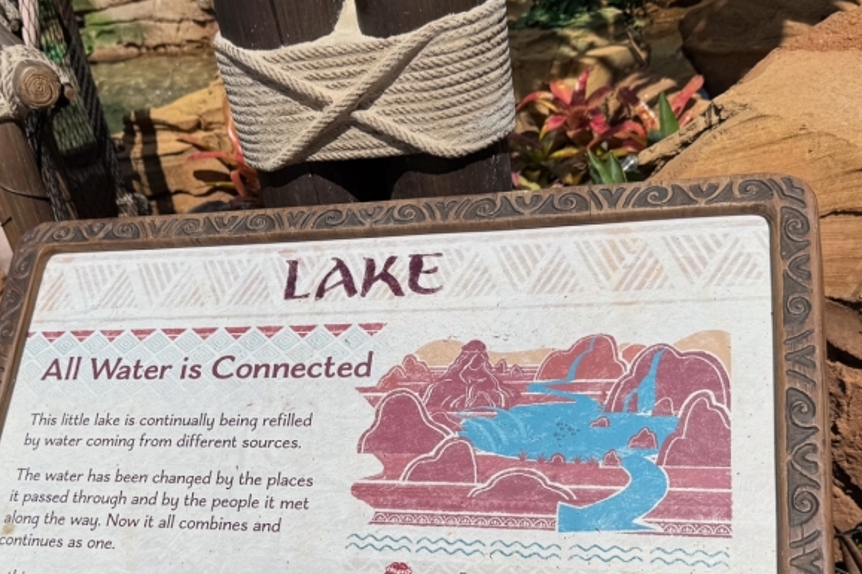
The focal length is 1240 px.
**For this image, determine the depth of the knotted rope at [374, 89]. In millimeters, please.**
1352 millimeters.

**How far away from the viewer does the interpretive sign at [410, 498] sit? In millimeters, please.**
1164 millimeters.

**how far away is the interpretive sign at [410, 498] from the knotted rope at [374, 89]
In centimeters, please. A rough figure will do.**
48 centimeters.

